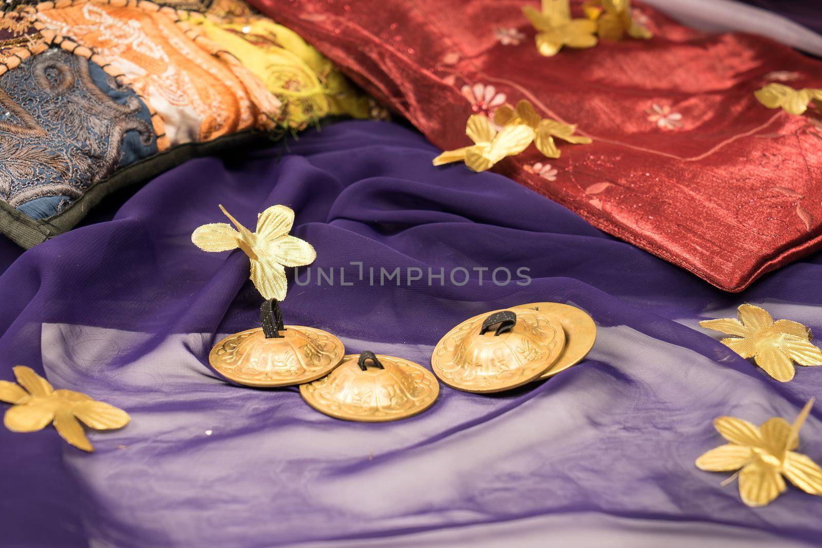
Longest visible extent of the embossed cymbal design near (372, 390) (cm)?
=> 5.6 cm
